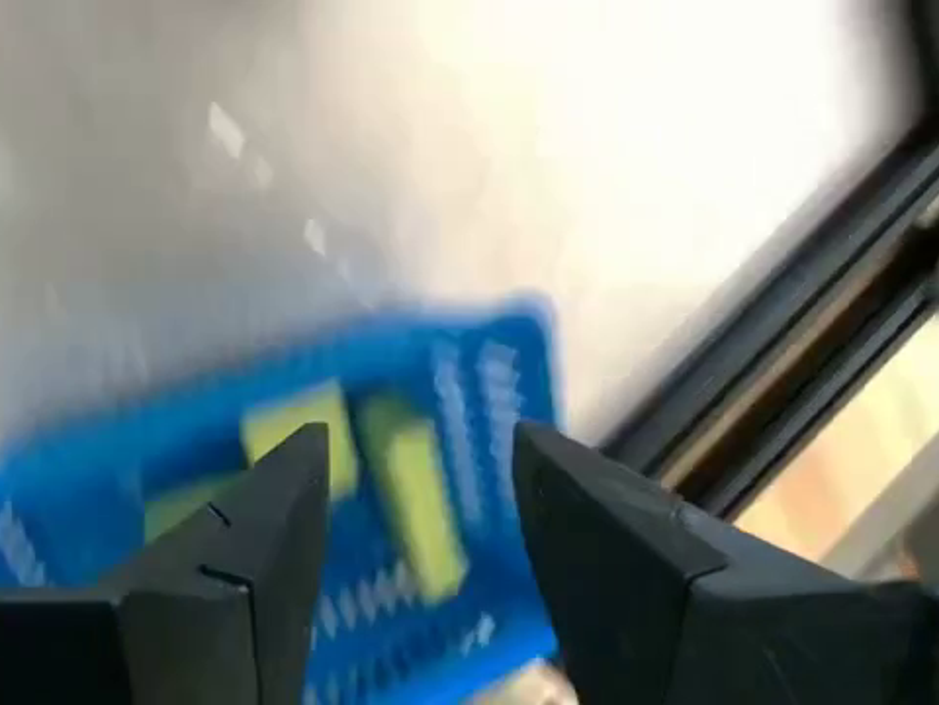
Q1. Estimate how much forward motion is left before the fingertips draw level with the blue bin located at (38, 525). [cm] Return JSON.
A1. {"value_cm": 5.5}

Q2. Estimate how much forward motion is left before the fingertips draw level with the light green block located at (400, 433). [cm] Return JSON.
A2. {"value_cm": 6.8}

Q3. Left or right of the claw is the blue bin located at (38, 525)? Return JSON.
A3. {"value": "left"}

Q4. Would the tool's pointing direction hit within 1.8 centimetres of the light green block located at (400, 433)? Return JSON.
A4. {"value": false}

